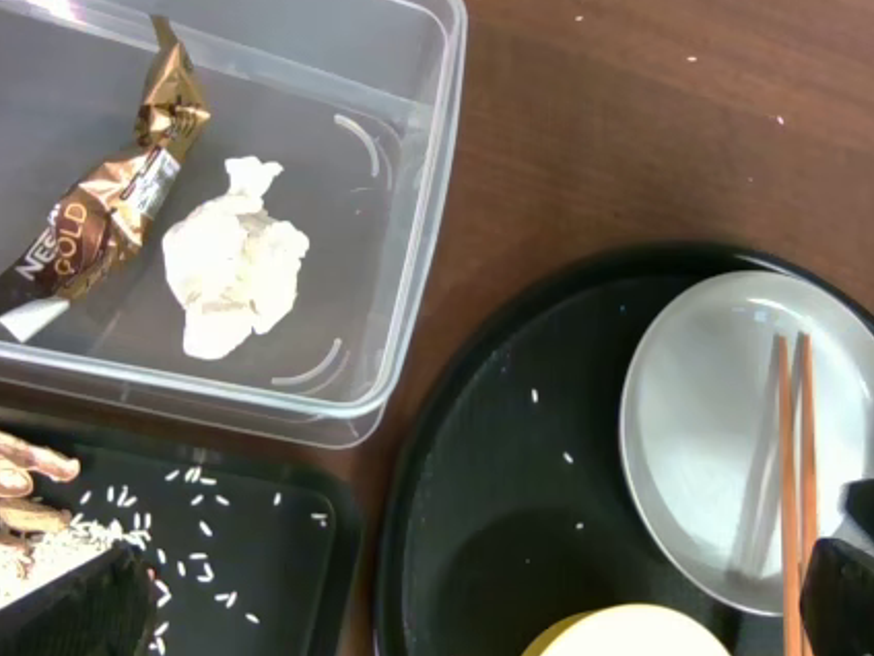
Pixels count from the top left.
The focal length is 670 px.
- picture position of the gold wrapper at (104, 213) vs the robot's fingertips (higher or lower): Higher.
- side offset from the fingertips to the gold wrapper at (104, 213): 17 centimeters to the left.
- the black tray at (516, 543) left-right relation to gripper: Right.
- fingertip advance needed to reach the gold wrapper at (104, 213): 22 centimeters.
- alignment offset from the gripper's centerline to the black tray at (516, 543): 2 centimeters to the right and 17 centimeters down.
